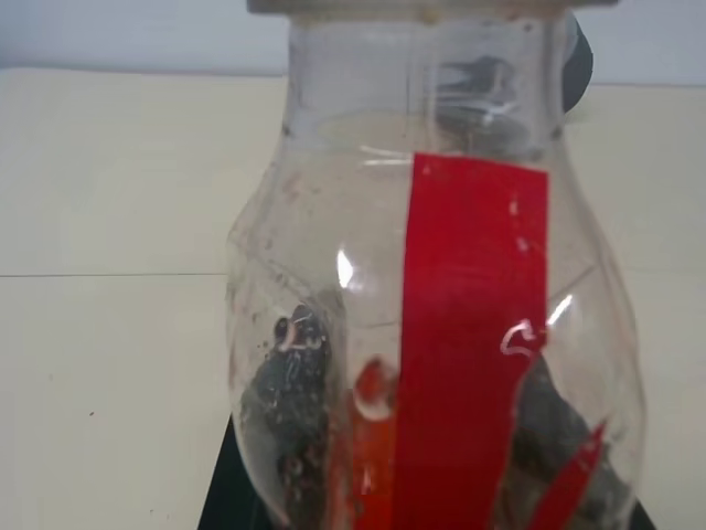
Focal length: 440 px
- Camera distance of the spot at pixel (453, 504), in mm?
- 58 mm
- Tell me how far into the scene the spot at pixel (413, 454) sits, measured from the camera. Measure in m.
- 0.062 m
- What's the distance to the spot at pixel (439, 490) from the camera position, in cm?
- 5.9 cm
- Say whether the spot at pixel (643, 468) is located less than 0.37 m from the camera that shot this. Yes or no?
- yes
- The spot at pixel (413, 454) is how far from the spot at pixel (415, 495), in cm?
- 0.5 cm
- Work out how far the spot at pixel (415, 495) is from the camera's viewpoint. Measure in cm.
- 5.9 cm
